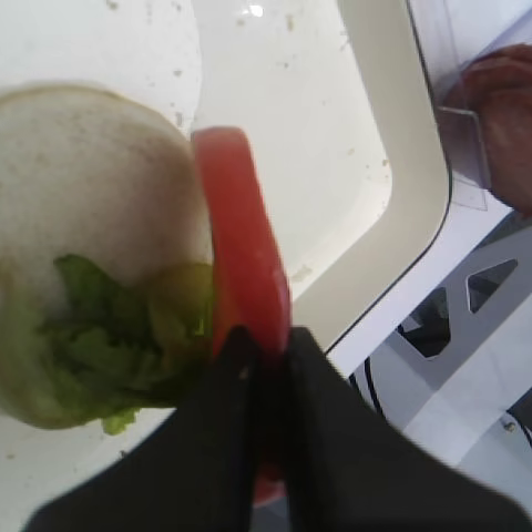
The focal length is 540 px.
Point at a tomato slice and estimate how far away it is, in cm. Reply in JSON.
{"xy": [252, 293], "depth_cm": 10.8}
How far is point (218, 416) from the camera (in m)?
0.08
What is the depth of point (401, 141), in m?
0.23
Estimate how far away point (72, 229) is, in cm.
14.9
